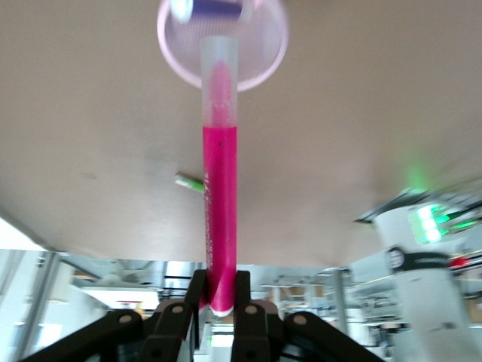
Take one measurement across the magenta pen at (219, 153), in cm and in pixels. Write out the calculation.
Actual size ≈ 12.9 cm
Edge pixels: (219, 35), (219, 315)
Size in the image = 315 − 35 = 280 px
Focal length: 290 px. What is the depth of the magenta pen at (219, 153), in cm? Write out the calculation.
Depth = focal length × actual size ÷ size in the image = 290 × 12.9 ÷ 280 = 13.4 cm
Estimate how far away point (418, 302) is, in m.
0.596
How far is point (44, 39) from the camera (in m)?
0.307
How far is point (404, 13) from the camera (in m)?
0.278
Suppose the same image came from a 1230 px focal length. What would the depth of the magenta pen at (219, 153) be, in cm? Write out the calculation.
Depth = focal length × actual size ÷ size in the image = 1230 × 12.9 ÷ 280 = 56.7 cm
